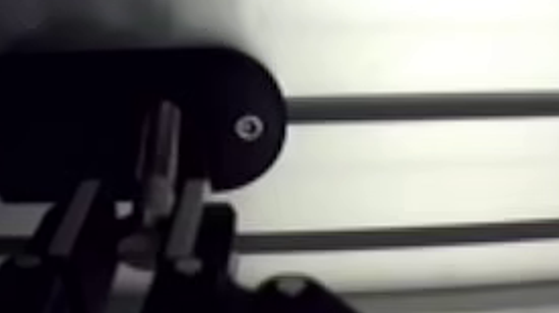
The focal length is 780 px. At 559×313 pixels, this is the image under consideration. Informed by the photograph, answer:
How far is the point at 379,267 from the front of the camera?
27.2 cm

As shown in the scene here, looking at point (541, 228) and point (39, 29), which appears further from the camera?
point (541, 228)

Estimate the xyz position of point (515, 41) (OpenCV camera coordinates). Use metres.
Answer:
(0.072, -0.035, 0.230)

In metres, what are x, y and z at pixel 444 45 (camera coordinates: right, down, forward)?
(0.050, -0.033, 0.230)

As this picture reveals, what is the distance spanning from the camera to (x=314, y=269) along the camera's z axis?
0.27m

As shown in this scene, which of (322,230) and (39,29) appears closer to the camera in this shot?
(39,29)

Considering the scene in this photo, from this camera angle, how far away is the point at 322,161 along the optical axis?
0.818 ft

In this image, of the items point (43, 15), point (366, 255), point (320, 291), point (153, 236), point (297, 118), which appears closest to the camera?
point (320, 291)

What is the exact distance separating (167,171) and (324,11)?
7.3 cm

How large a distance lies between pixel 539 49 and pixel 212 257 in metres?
0.13

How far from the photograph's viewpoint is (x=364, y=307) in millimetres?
275

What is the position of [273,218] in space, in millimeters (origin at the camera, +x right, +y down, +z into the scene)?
(-2, 21, 260)

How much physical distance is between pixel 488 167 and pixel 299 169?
0.06 meters

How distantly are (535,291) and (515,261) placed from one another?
0.054 feet

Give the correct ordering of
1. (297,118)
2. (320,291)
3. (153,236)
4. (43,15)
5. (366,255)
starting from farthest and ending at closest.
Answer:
(366,255), (297,118), (43,15), (153,236), (320,291)

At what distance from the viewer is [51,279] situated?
0.13 meters

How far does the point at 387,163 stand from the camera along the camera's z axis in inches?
9.86

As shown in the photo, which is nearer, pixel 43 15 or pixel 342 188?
pixel 43 15

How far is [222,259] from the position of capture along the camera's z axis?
0.15m

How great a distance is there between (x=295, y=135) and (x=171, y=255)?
0.349 feet

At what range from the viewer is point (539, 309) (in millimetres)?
272

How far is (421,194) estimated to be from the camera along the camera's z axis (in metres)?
0.26

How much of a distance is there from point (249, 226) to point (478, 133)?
0.08m
